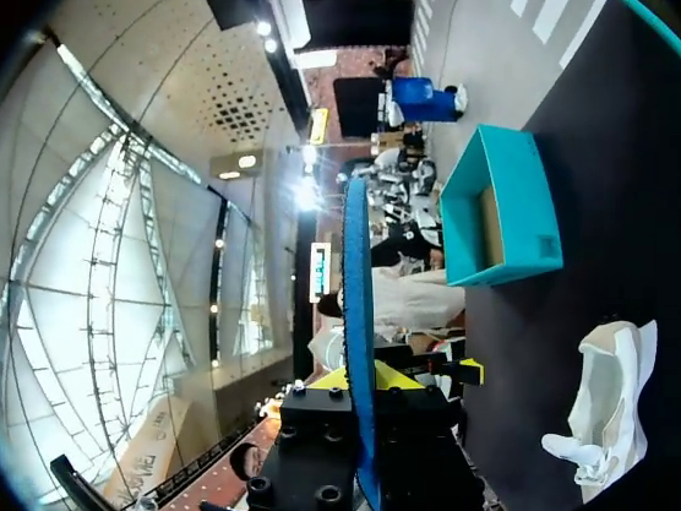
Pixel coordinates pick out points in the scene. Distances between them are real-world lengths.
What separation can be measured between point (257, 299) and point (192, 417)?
3.650m

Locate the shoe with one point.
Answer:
(606, 400)

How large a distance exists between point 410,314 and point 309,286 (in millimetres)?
5634

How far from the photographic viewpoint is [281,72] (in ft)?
17.507

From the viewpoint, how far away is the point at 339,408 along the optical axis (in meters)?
0.071

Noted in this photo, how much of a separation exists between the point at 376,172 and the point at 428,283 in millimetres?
3148

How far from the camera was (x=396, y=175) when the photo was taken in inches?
169.27

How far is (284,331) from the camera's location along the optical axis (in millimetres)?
7313

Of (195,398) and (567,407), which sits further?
(195,398)

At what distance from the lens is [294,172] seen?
6543mm

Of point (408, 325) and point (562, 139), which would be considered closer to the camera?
point (562, 139)

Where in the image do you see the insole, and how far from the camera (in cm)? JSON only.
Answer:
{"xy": [358, 321], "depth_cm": 8.1}

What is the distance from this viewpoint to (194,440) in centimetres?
357.7

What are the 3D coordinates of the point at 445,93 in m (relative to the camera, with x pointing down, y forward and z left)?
(-1.993, 2.501, -1.208)

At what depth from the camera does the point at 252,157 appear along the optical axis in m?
6.219

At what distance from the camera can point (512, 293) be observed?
1.778 feet

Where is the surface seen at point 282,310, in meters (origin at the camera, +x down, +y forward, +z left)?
(1.581, 7.268, 1.710)

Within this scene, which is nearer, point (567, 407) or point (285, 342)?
point (567, 407)

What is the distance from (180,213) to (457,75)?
5.868 meters
